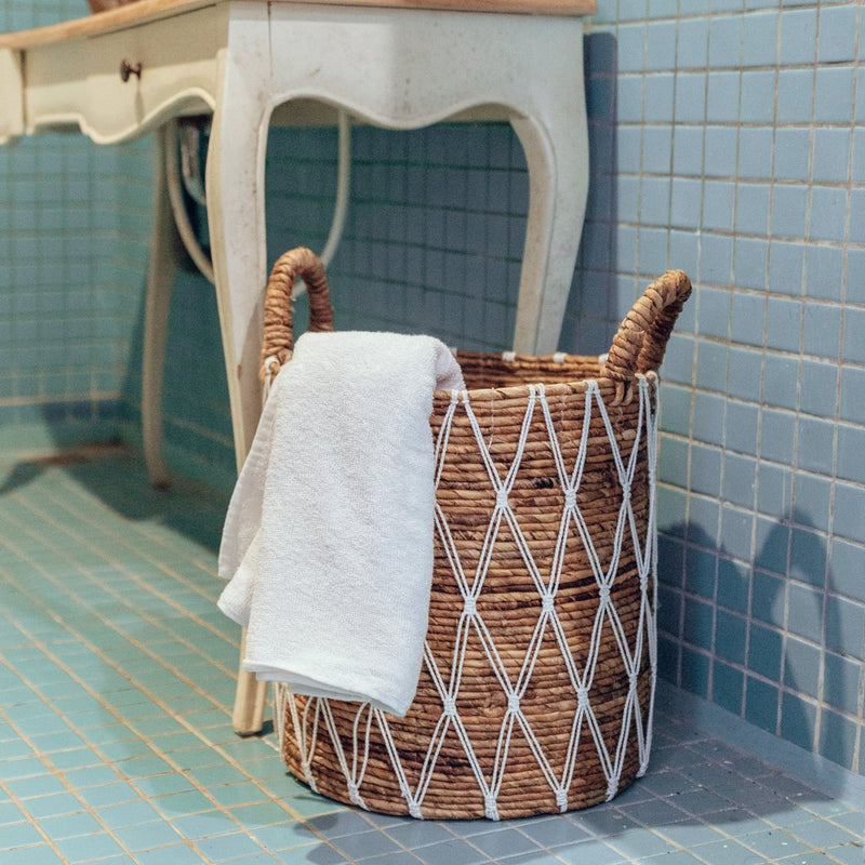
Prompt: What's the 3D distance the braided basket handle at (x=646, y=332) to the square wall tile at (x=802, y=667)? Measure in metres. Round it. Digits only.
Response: 0.3

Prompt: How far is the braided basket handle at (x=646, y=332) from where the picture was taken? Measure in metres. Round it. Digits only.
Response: 1.9

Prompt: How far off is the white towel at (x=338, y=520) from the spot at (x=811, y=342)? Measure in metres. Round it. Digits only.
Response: 0.5

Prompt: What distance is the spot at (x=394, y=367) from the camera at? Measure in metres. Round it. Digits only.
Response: 1.8

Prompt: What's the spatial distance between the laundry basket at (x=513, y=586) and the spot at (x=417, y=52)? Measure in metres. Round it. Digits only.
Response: 0.5

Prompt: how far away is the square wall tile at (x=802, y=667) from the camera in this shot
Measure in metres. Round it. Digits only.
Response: 1.9

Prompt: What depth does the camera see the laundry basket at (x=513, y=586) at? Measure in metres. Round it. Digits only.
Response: 1.8

